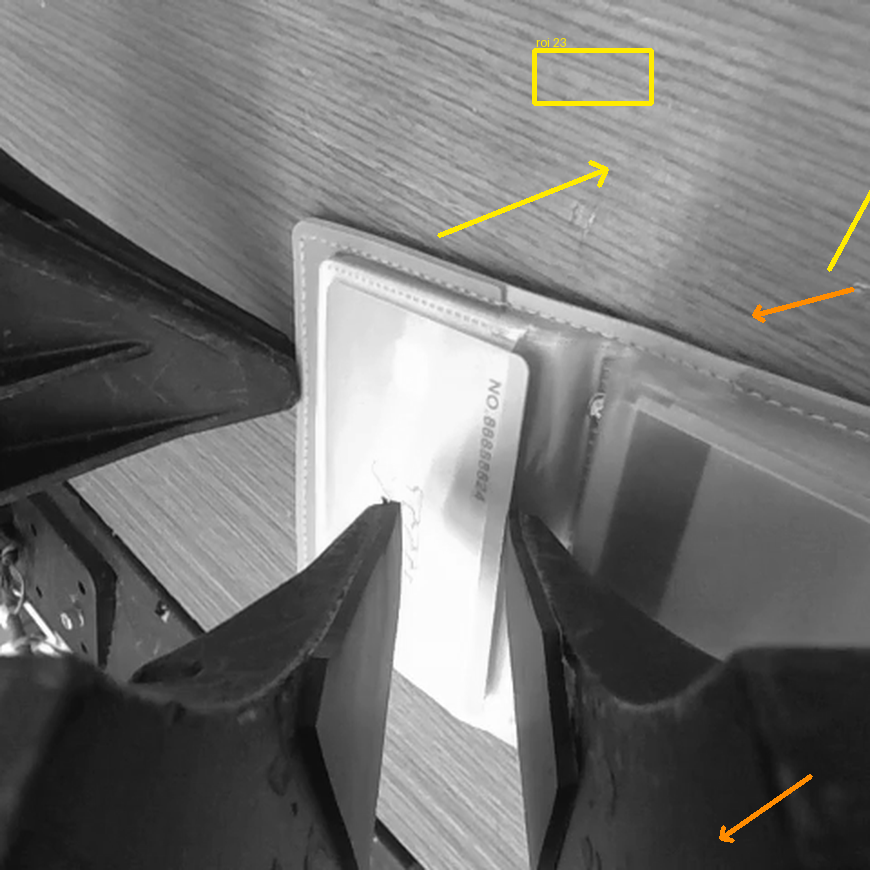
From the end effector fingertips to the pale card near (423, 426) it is 2 cm.
